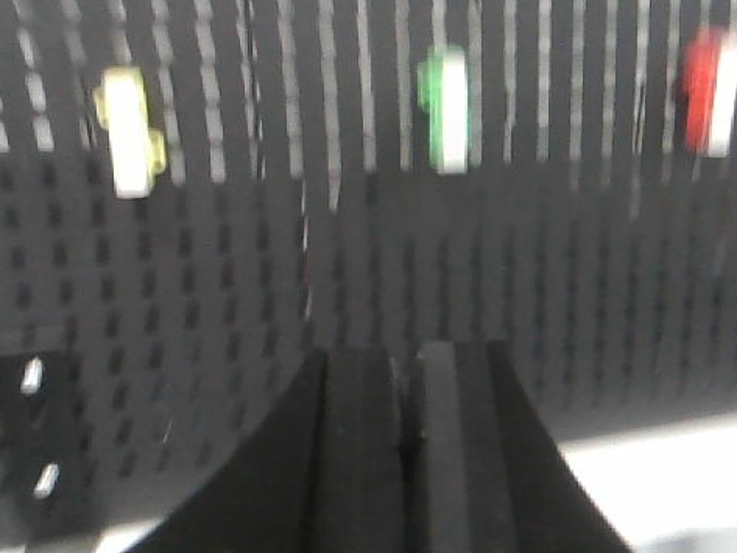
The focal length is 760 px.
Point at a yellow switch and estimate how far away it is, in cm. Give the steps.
Pixel: (130, 130)
Endpoints: (115, 65), (146, 196)
Apparent span = √((146 - 115)² + (196 - 65)²) = 135 px
Physical span ≈ 5.1 cm
Distance = focal length · physical span / apparent span = 760 · 5.1 / 135 = 28.7 cm
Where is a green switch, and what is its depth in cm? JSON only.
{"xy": [447, 106], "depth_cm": 31.3}
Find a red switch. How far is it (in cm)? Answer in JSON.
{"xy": [711, 92], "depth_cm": 34.4}
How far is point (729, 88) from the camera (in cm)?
34.4
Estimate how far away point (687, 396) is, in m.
0.39
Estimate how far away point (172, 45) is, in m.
0.30
